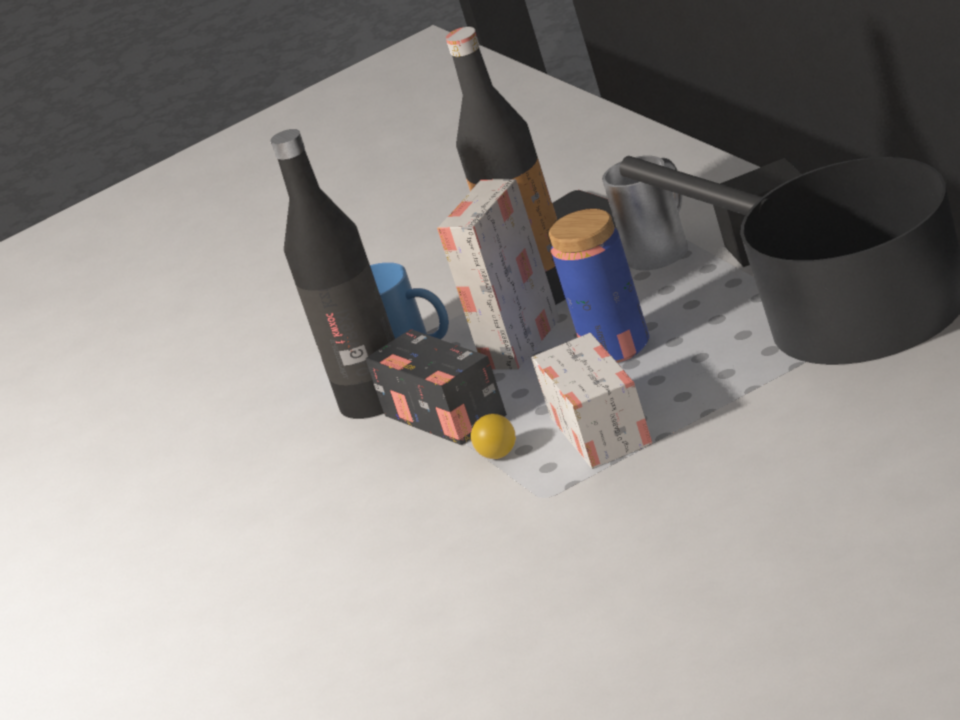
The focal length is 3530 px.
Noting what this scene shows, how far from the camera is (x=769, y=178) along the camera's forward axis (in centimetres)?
356.0

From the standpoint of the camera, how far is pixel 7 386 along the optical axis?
3808mm

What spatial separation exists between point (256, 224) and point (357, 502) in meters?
0.697

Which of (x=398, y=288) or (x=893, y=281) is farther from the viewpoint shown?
(x=398, y=288)

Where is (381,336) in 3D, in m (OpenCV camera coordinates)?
(-0.097, -0.023, 3.484)

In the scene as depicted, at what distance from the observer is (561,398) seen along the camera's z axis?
10.840 ft

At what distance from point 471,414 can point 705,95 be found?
96.8 cm

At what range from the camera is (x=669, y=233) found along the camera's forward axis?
3.603m

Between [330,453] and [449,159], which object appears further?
[449,159]

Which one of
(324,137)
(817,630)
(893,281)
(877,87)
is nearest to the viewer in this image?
(817,630)

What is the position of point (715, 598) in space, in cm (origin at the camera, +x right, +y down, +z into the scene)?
(20.3, 20.6, 304.7)

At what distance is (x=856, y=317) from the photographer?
3.304 metres

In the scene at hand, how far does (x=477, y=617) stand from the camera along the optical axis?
3.129m

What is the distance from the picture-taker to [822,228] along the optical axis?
136.61 inches

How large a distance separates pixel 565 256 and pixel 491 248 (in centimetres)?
8.9

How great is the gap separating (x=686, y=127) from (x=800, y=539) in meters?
1.330

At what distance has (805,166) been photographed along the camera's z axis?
13.499 feet
